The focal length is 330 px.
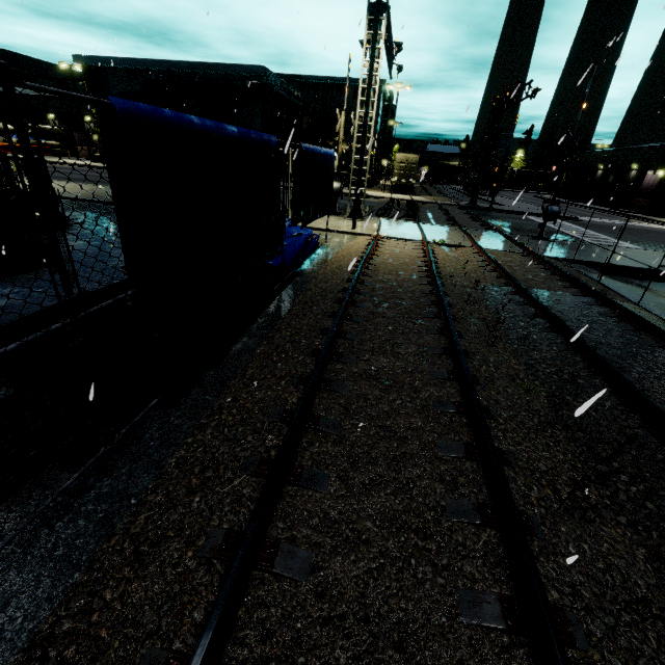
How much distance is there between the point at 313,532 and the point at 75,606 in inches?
66.0

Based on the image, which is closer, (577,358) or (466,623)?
(466,623)

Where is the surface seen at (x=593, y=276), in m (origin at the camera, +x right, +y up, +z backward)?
(9.39, 2.00, -11.95)

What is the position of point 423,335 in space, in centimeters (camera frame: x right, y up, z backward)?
(169, -5, -619)

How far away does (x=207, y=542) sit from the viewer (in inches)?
102

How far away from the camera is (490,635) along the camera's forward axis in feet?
7.32

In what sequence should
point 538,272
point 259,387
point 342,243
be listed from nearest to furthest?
point 259,387, point 538,272, point 342,243

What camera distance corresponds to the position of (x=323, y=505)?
117 inches

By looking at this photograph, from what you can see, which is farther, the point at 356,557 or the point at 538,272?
the point at 538,272

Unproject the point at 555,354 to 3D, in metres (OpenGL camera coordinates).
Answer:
(4.02, -0.40, -6.00)

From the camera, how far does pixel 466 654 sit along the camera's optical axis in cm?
214

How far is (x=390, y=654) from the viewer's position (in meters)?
2.11

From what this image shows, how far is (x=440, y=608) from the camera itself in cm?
235

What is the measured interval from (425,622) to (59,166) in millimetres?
48624

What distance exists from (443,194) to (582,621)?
4696 cm

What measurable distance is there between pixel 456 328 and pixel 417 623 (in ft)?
16.7

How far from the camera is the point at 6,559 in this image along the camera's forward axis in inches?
99.5

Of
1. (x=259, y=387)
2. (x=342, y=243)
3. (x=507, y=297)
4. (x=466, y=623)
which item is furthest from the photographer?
(x=342, y=243)

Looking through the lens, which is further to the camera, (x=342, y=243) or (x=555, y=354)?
(x=342, y=243)

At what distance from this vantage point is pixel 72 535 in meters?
2.72

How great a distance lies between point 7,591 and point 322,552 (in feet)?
7.34

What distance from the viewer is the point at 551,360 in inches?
231

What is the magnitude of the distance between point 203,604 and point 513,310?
802 cm
